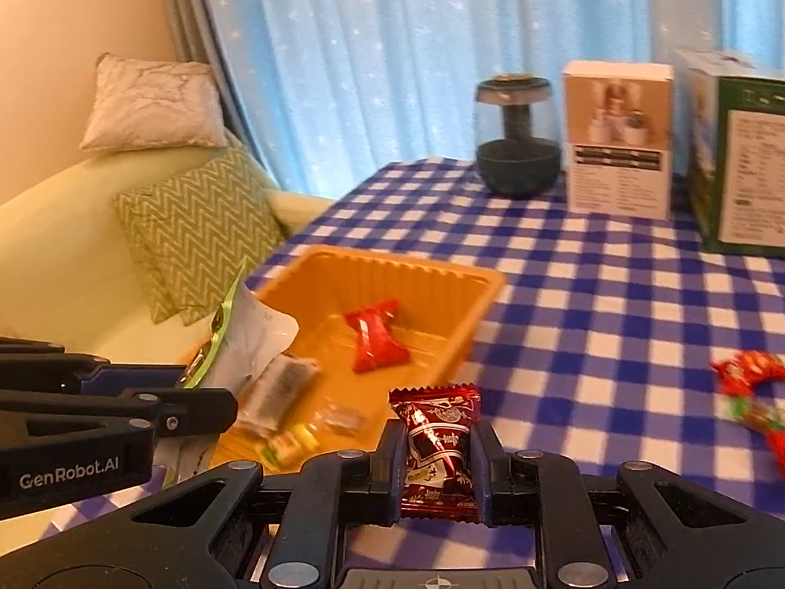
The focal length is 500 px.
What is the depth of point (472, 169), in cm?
78.6
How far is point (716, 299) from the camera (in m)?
0.426
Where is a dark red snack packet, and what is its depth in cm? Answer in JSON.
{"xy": [378, 347], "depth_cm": 41.7}
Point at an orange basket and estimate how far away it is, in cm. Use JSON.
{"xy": [444, 300], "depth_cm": 43.3}
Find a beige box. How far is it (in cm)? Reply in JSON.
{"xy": [616, 106], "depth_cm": 51.4}
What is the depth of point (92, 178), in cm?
105.1
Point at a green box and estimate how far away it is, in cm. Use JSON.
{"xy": [752, 133], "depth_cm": 39.9}
